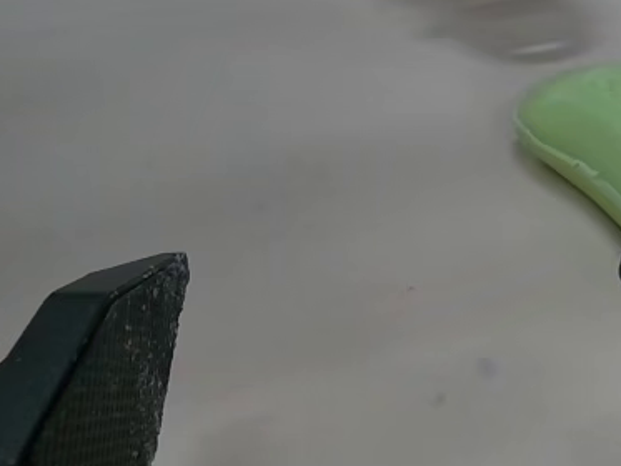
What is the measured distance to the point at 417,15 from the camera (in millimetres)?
249

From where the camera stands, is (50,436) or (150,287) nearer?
(50,436)

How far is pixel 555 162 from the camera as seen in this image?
178mm

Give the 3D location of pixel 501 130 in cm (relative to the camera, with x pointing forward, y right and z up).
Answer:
(20.3, 6.1, 3.2)

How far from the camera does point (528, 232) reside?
17.0 centimetres

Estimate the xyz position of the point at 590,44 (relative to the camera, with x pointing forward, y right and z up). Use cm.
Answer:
(23.4, 10.3, 7.0)

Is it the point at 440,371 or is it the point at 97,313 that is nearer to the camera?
the point at 97,313

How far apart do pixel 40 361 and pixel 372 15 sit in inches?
8.35

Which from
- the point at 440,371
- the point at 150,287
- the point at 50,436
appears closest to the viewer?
the point at 50,436

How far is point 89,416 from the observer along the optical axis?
0.07 meters

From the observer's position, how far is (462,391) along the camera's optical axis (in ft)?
0.43

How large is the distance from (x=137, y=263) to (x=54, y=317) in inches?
0.95

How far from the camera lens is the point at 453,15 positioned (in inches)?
9.76

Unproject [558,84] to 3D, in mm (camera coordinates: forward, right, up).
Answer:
(183, 71, 43)

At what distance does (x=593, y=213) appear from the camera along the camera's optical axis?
0.17m

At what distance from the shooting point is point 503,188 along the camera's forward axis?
0.18m

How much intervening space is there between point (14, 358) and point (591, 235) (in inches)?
5.69

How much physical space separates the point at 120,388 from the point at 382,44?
19.0 cm

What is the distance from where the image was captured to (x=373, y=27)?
0.24m

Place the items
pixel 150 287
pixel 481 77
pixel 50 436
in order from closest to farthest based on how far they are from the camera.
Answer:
pixel 50 436, pixel 150 287, pixel 481 77

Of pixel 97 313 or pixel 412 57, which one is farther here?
pixel 412 57

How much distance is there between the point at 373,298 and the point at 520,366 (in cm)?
3.6
